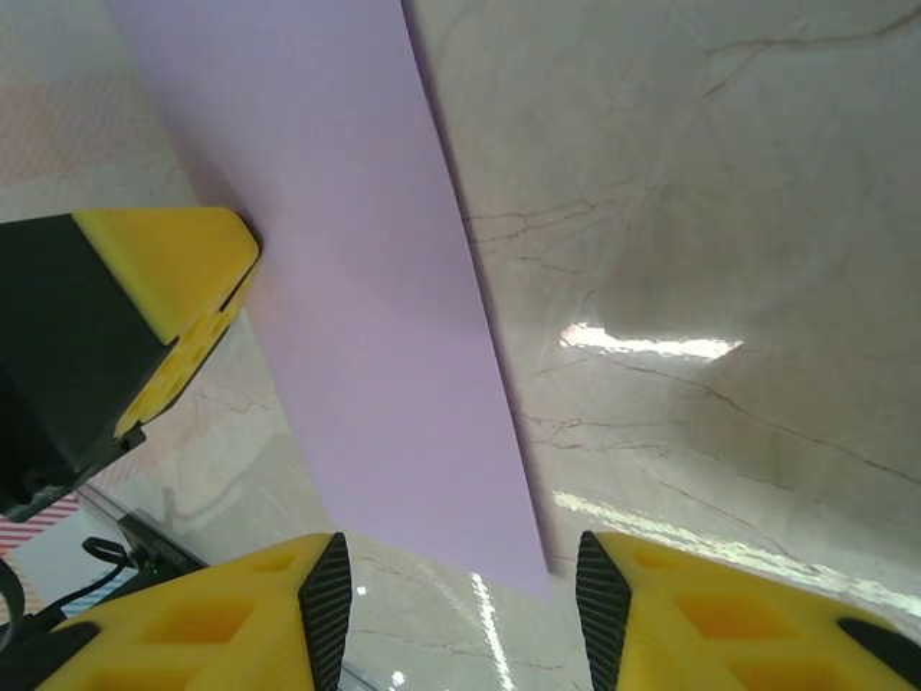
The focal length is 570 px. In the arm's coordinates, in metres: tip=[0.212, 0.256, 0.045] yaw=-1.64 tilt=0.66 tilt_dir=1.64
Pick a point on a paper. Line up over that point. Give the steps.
Paper: pixel (292, 101)
Going straight down, the gripper lands at: (570, 440)
Gap right in the picture ≈ -0.073 m
Gap up in the picture ≈ 0.061 m
Picture right, in the arm's axes = (cos(yaw), sin(yaw)) = (cos(-1.64), sin(-1.64)) = (-0.069, -0.998)
Picture up, in the arm's axes = (-sin(yaw), cos(yaw)) = (0.998, -0.069)
Move = gap right · picture right + gap up · picture up = -0.073 · (-0.069, -0.998) + 0.061 · (0.998, -0.069) = (0.066, 0.069) m
Target = tip + move = (0.212, 0.256) + (0.066, 0.069) = (0.278, 0.325) m
Length of the move = √(0.066² + 0.069²) = 0.095 m
Already lined up (within 0.02 m)? 0.095 ≥ 0.02, so no
